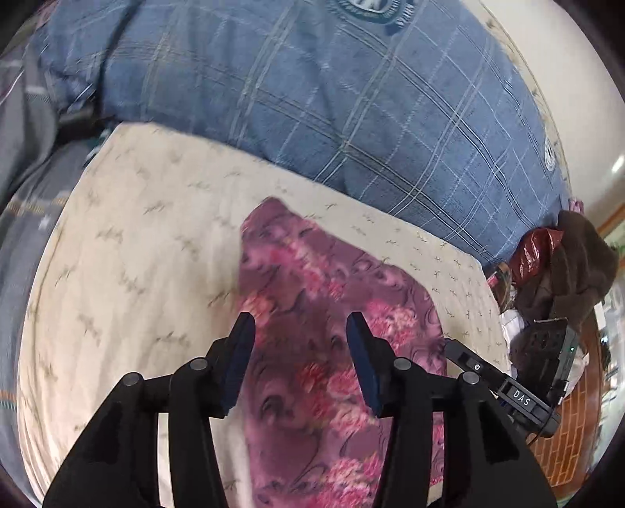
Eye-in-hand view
Query: What's the straight distance from the spot at column 185, row 338 over to the spot at column 423, row 331? Use cm. Leave out the unit.
Result: 21.1
Query: If I'm looking through this camera, how far away is the spot at column 259, row 297? Use cm. Leave out the unit.
Result: 15.2
Query: Tell me the distance between the camera and the spot at column 423, row 331. Use cm. Leave out the unit.
Result: 21.2
Query: Please verify whether the lens is less than 8.6 centimeters from the spot at column 356, row 420. Return a boolean.
Result: False
Query: Calculate the distance from the spot at column 297, row 466 to the spot at column 452, row 81. Use cm. Leave out the unit.
Result: 45.5
Query: Would you say the spot at column 452, row 81 is behind the spot at column 158, row 247, depth-wise, from the camera's view? Return a boolean.
Result: True
